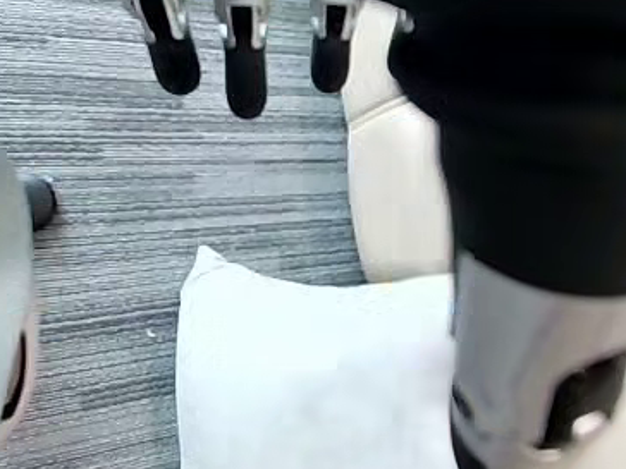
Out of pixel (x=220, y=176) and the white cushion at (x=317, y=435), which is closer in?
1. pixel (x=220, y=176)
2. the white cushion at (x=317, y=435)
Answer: 2
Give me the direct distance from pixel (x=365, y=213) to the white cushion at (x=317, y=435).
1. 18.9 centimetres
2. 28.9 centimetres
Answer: 2
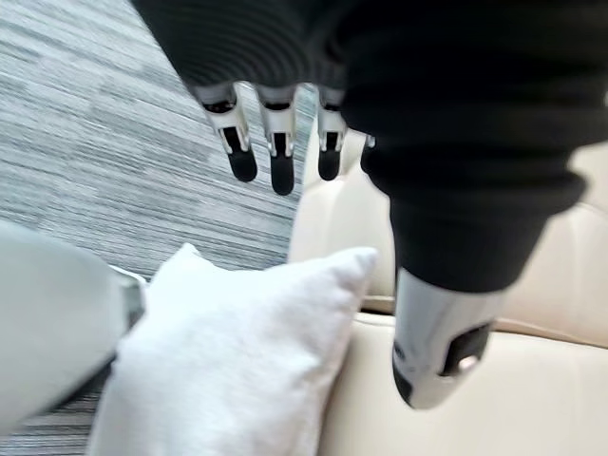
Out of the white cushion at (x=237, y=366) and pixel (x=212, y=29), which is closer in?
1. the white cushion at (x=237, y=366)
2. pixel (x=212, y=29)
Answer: 2
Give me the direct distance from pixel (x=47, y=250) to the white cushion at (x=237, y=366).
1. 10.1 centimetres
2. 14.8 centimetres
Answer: 2
